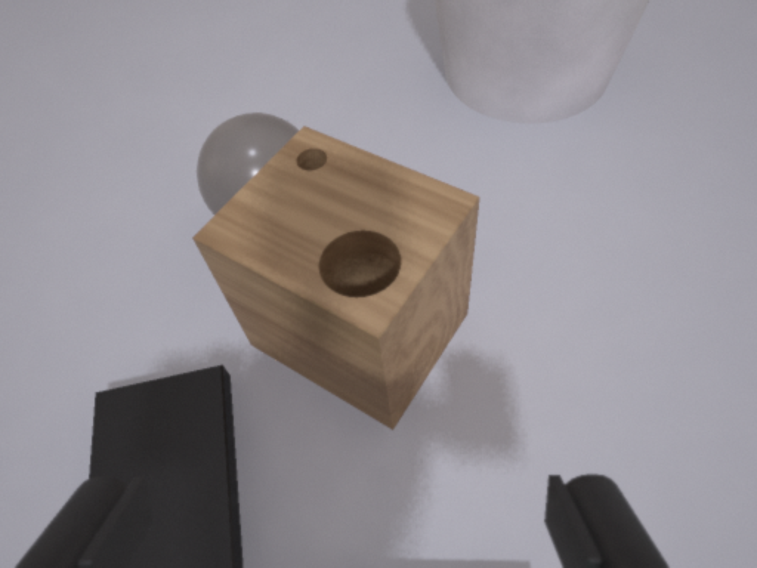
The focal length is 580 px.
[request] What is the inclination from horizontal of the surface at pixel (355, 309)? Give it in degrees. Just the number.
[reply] 0
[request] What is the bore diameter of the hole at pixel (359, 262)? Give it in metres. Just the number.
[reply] 0.026
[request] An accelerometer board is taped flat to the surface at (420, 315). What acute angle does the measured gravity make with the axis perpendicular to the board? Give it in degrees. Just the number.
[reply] 90
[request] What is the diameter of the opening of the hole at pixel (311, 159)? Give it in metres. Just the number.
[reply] 0.011
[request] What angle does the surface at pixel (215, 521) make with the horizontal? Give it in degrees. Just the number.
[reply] 0
